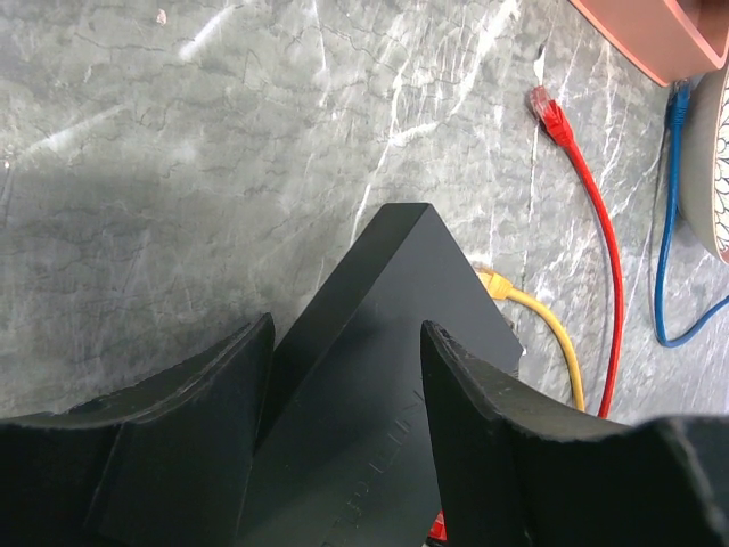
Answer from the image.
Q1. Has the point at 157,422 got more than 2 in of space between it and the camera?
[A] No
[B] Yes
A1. [B]

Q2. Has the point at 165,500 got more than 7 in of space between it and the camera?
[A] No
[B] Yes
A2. [A]

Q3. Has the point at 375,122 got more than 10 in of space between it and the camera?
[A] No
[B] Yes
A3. [A]

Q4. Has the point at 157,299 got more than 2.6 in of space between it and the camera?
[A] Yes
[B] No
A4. [A]

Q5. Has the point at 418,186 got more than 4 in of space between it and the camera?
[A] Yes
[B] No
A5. [A]

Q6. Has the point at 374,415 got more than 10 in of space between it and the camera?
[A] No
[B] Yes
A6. [A]

